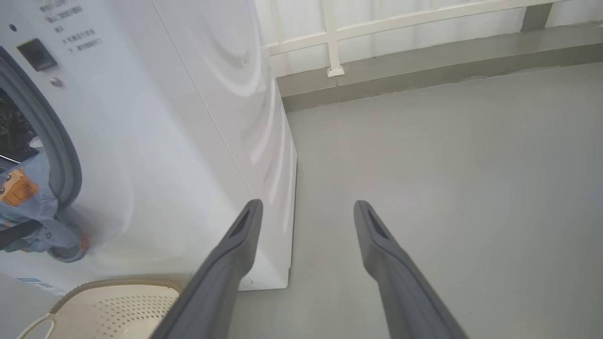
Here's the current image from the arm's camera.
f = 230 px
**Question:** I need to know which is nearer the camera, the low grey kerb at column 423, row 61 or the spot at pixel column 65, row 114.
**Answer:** spot at pixel column 65, row 114

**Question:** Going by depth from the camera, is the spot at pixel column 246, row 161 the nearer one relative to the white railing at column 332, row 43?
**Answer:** yes

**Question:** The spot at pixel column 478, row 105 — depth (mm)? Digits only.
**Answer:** 782

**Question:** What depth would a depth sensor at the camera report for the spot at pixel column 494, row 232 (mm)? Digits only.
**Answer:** 468

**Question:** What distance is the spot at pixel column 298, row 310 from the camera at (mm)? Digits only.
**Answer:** 448

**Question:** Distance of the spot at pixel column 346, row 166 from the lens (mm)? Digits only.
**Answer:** 712

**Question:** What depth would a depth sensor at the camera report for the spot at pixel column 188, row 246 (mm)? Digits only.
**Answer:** 345

